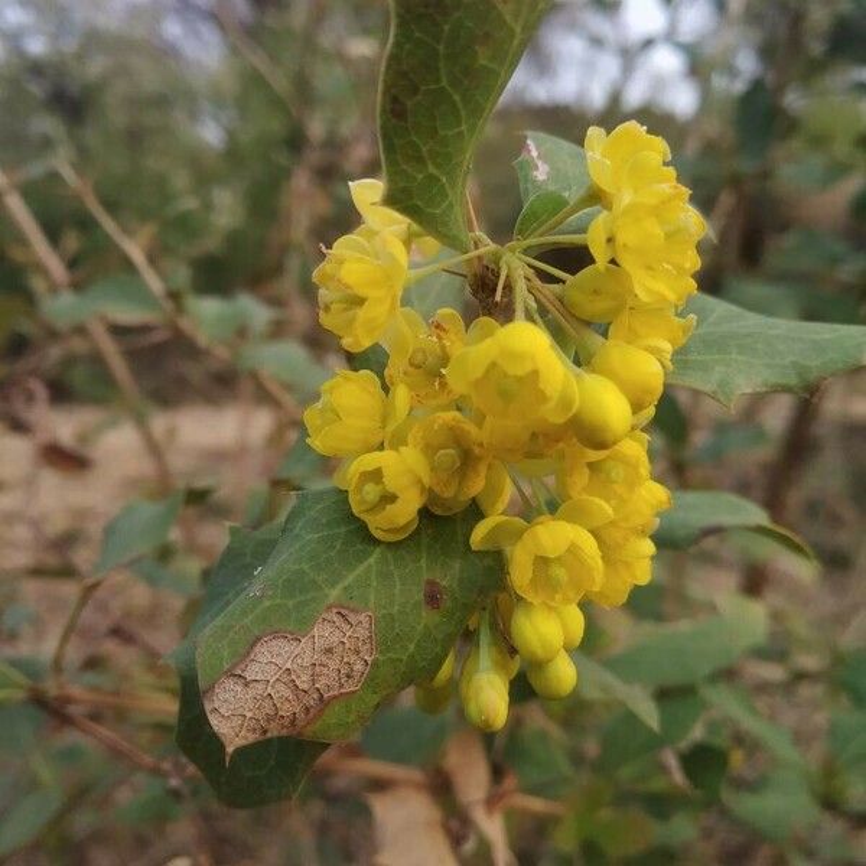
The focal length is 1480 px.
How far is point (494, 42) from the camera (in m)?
0.117
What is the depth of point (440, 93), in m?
0.118
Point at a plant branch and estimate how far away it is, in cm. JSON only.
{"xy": [159, 285], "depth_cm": 25.4}
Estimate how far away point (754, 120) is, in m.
0.286
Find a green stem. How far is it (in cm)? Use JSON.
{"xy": [445, 264], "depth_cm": 12.7}
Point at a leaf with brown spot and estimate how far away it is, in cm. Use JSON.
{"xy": [300, 605], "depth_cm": 12.4}
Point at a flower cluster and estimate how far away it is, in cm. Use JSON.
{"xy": [517, 409], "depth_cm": 11.7}
